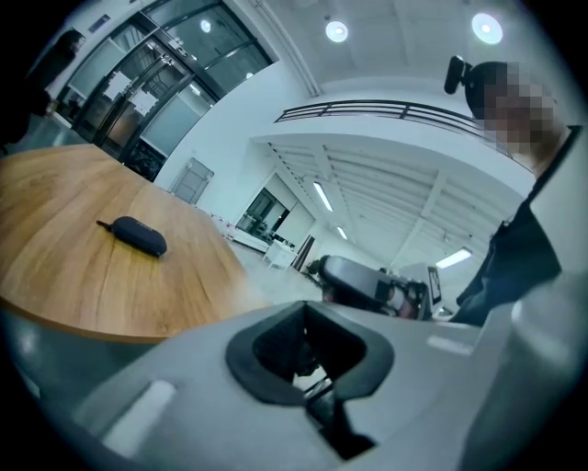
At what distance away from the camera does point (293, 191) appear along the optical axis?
4.501m

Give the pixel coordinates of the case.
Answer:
[134,235]

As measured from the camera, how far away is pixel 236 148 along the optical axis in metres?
2.762

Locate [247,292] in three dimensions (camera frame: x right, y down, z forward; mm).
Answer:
(-191, 214, 465)

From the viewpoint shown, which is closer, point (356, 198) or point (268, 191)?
point (356, 198)

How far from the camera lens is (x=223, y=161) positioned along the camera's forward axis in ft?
8.941

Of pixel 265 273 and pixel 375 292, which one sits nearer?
pixel 375 292

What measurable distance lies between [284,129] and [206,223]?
2.314 meters

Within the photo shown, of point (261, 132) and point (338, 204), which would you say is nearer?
point (261, 132)

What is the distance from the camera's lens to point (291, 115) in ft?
8.683

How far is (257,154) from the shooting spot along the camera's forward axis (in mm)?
3149

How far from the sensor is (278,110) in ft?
9.309

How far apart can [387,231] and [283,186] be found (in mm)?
3340

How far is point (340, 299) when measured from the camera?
118 mm

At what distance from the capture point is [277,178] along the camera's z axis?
4118mm

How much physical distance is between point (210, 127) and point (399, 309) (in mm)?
3695

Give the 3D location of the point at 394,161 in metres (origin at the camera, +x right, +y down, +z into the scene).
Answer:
(1.225, -0.935, 1.475)

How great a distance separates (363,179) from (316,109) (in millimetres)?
1795
